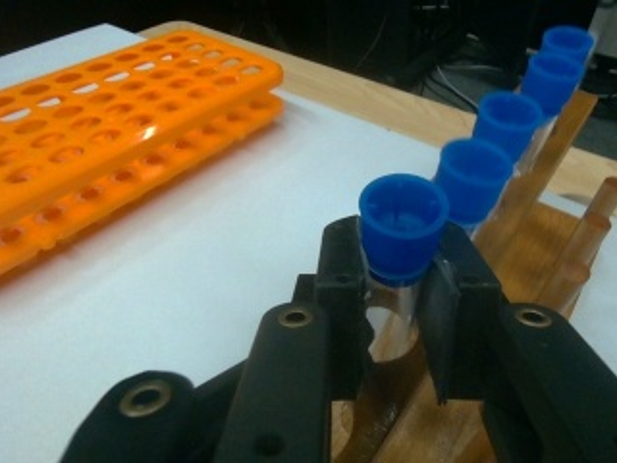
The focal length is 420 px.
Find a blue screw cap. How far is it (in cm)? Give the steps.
Location: (509, 116)
Edge pixels: (481, 104), (531, 136)
Size in pixels = √((531 - 481)² + (136 - 104)²) = 59 px
Actual size ≈ 1.4 cm
Distance from the camera = focal length × actual size / size in pixels = 420 × 1.4 / 59 = 10.0 cm
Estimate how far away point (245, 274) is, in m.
0.230
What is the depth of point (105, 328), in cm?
20.6
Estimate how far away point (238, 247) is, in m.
0.245
